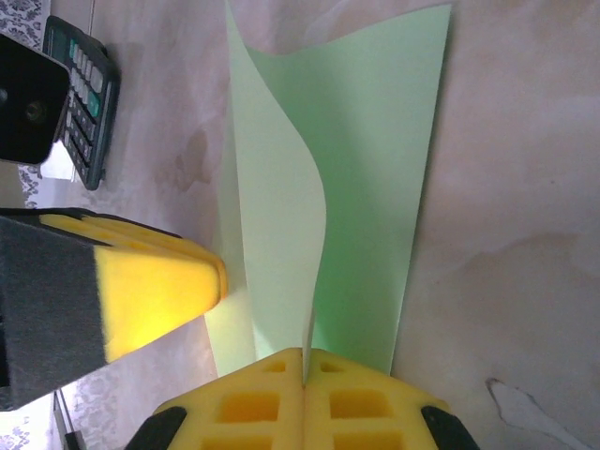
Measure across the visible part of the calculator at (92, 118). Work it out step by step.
Physical size ≈ 14.6 cm
Edges: (74, 26), (104, 174)
Size in pixels = √((104 - 74)² + (174 - 26)²) = 151 px
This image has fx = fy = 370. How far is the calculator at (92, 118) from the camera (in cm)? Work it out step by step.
Distance from the camera = focal length × physical size / size in pixels = 370 × 14.6 / 151 = 35.8 cm
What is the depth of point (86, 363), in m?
0.110
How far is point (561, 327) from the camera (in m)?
0.059
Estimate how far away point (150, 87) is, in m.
0.237
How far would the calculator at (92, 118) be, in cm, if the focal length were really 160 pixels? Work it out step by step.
Distance from the camera = focal length × physical size / size in pixels = 160 × 14.6 / 151 = 15.5 cm
